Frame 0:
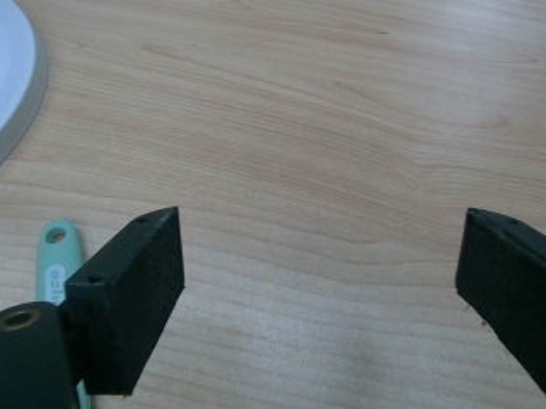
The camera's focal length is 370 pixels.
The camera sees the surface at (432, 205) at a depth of 17.4 centimetres.
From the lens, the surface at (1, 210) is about 16.5 centimetres away.
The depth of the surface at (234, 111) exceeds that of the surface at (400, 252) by 3.9 centimetres.
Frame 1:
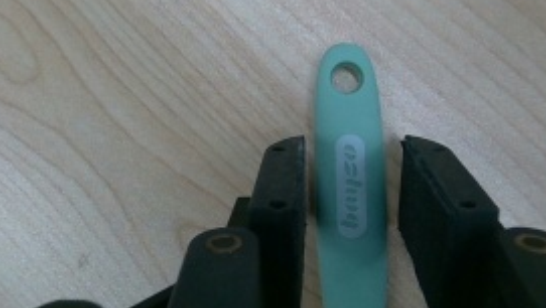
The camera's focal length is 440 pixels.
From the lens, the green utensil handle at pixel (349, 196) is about 9.0 centimetres away.
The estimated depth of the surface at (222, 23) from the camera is 11.4 centimetres.
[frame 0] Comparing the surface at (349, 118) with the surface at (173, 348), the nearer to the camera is the surface at (173, 348).
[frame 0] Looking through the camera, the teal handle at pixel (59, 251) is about 15.0 centimetres away.
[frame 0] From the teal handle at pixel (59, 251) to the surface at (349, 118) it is 15.1 centimetres.
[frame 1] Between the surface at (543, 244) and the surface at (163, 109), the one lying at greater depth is the surface at (163, 109).
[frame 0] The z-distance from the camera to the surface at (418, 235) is 16.5 centimetres.
